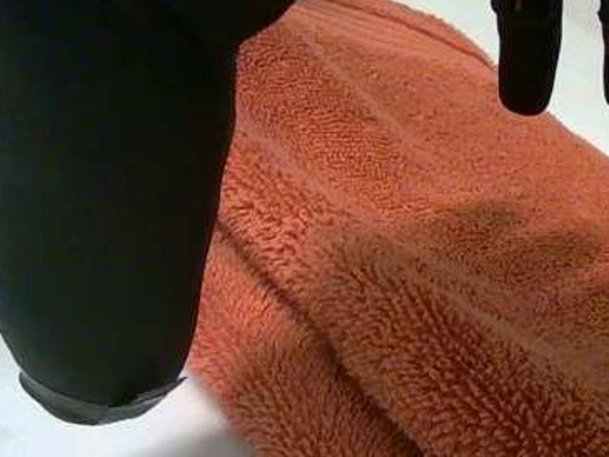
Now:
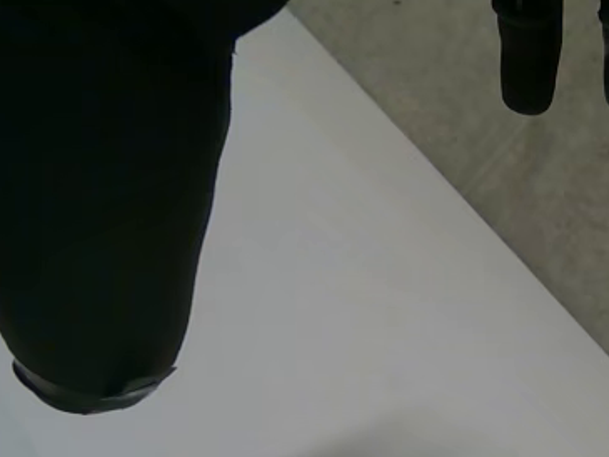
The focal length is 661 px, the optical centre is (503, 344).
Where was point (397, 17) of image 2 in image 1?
out of view
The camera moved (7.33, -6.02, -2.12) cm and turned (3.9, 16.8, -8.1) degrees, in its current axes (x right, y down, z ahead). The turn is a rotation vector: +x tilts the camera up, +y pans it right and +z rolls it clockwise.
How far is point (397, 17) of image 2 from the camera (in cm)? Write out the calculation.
Same point in image 1: out of view, so can't triangulate
Depth by eye ~ 74.7 cm
